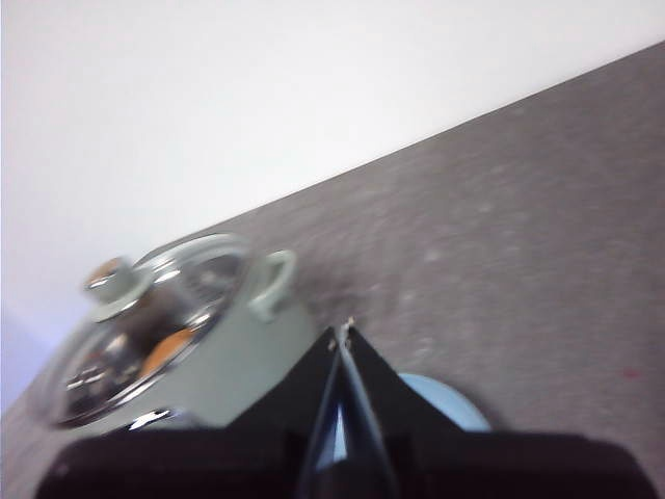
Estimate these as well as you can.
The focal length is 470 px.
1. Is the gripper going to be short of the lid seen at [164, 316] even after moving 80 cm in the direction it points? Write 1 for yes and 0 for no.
0
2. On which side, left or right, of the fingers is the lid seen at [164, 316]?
Left, I think.
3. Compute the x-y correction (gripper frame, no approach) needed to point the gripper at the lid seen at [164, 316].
The gripper should go 19.1 cm to the left and 18.2 cm down.
